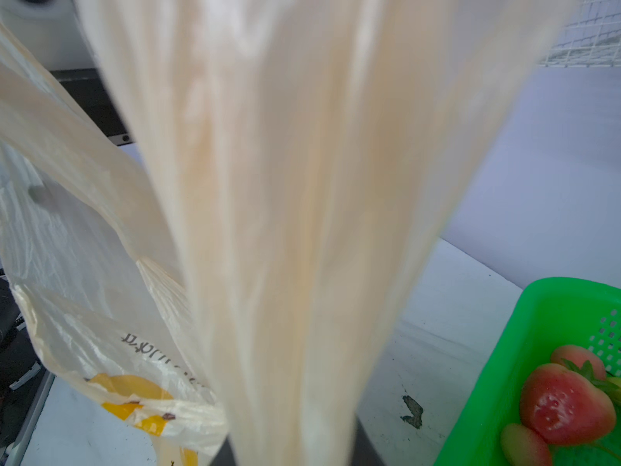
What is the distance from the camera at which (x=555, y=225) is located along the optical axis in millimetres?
399

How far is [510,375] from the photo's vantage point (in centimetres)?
25.1

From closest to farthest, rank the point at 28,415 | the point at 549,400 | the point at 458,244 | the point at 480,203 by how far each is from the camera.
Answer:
the point at 549,400 → the point at 28,415 → the point at 480,203 → the point at 458,244

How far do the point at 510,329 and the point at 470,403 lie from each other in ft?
0.311

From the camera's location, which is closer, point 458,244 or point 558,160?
point 558,160

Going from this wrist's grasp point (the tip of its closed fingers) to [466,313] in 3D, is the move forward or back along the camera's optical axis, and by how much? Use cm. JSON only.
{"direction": "forward", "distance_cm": 32.0}

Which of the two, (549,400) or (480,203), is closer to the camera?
(549,400)

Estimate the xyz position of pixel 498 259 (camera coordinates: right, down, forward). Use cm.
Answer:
(32.9, 4.3, 48.7)

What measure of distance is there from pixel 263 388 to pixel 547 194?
483 mm

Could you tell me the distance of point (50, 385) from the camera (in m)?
0.356

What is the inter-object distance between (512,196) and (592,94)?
148mm

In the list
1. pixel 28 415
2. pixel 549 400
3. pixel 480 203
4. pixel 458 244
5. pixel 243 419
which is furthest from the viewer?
pixel 458 244

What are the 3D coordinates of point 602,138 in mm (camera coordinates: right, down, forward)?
(344, -105, 332)

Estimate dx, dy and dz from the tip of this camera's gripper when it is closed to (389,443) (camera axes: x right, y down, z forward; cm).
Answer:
(9.0, 16.0, 19.4)

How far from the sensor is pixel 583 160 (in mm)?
352

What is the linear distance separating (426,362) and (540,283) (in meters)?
0.158

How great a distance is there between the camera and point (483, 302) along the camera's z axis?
0.428m

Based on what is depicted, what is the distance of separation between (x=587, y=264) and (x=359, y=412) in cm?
35.5

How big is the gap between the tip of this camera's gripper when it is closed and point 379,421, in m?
0.273

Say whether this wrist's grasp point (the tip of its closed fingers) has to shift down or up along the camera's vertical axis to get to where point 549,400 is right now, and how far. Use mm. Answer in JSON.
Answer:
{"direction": "down", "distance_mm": 104}

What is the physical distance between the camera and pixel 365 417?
0.310m

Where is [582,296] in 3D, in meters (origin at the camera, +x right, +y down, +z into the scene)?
(0.300, 0.066, 0.314)

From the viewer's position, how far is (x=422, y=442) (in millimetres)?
290

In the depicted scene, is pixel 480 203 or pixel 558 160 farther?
pixel 480 203

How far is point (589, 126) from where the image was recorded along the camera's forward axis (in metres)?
0.338

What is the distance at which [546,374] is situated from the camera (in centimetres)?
28.8

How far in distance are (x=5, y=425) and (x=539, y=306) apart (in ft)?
2.170
